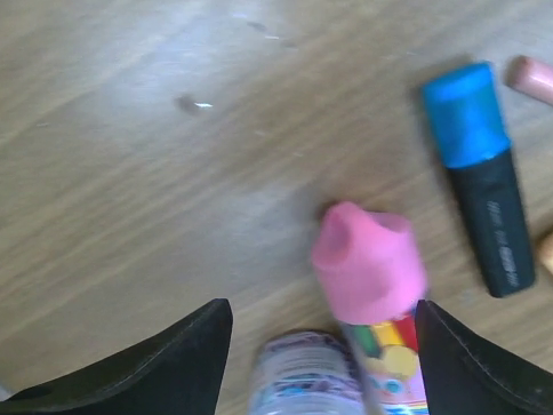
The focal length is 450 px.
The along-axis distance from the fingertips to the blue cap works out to 2.5 in.
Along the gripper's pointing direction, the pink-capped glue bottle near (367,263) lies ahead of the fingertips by 0.8 in.
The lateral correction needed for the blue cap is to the right.
